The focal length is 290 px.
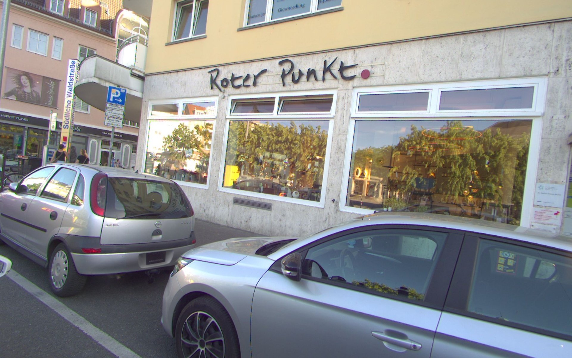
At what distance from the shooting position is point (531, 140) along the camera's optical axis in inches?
232

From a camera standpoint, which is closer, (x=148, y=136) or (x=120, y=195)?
(x=120, y=195)

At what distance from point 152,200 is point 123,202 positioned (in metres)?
0.40

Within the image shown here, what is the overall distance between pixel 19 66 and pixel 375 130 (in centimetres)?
2527

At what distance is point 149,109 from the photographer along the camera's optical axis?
1006 cm

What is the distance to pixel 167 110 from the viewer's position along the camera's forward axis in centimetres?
1076

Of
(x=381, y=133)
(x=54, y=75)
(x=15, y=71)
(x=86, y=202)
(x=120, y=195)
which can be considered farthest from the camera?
(x=54, y=75)

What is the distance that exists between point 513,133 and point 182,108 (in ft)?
32.1

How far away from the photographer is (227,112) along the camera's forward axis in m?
8.22

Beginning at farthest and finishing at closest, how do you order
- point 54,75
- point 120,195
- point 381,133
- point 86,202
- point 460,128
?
point 54,75 > point 381,133 > point 460,128 > point 120,195 > point 86,202

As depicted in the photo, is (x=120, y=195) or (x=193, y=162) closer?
(x=120, y=195)

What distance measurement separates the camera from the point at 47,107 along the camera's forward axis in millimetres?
22117

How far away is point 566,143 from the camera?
4578mm

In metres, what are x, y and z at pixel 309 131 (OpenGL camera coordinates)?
(0.96, 2.25, -12.45)

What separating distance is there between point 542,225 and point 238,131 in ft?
23.4

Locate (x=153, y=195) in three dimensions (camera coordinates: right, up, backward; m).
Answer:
(-1.71, -0.11, -3.76)

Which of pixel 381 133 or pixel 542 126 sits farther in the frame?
pixel 381 133

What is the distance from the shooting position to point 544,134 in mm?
4702

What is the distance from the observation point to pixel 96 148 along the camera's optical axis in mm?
24169

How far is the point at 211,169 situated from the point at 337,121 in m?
3.89

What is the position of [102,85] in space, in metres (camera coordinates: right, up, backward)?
(-5.79, 3.04, -9.18)

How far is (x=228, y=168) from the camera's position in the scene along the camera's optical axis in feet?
27.7

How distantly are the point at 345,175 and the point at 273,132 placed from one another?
10.3m
